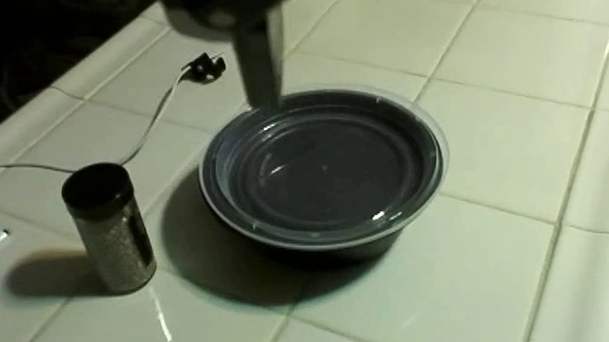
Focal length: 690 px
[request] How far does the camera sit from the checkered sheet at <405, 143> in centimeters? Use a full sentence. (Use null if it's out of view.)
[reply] null
